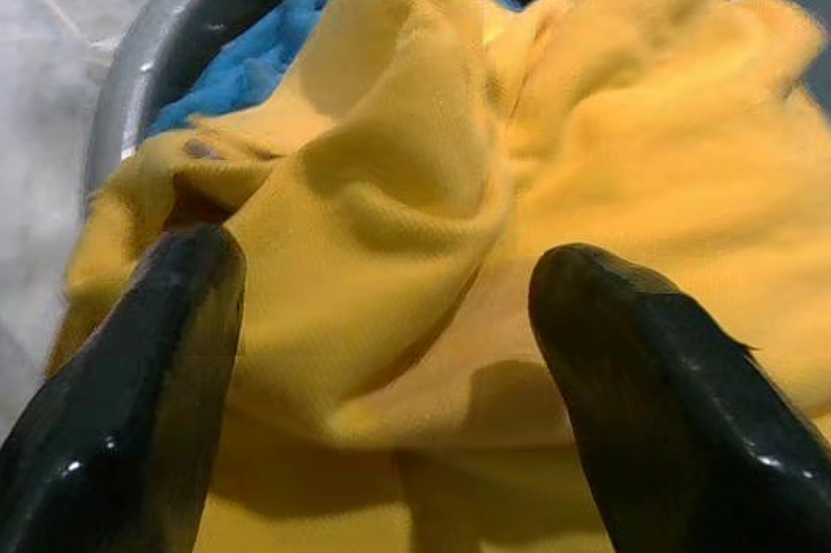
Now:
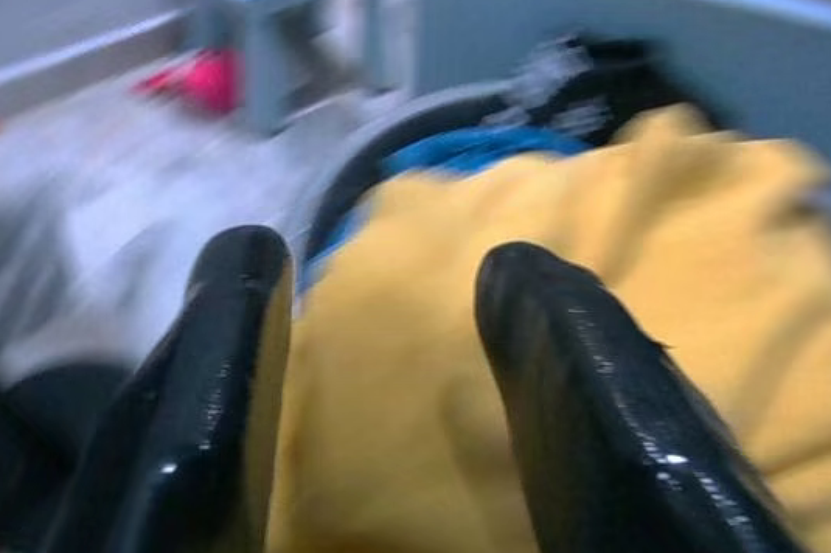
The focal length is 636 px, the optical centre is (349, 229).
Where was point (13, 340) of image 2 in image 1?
out of view
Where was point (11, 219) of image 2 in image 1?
out of view
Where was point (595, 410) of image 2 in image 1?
on the gripper
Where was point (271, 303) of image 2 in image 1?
on the gripper
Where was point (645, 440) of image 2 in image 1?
on the gripper
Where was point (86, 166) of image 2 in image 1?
out of view
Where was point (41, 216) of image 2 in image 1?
out of view
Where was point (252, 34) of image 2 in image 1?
out of view
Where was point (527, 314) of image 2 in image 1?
on the gripper
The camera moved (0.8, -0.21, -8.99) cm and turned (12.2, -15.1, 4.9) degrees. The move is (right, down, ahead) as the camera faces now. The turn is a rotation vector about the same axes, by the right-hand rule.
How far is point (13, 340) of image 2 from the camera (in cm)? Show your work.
In image 1: out of view, so can't triangulate
Estimated depth ~ 91.9 cm
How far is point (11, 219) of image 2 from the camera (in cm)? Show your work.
In image 1: out of view, so can't triangulate
Estimated depth ~ 103.0 cm
